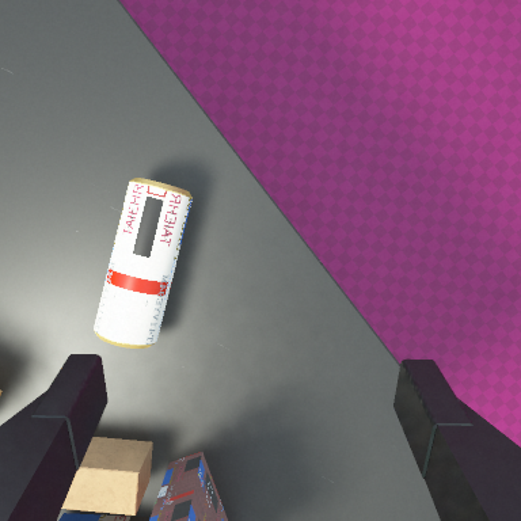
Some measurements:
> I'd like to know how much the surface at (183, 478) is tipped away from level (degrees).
90
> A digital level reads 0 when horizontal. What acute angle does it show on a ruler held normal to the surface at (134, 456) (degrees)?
0
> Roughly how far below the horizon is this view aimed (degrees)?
87
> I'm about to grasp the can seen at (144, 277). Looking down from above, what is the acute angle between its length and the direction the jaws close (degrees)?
76
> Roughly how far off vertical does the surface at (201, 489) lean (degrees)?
1
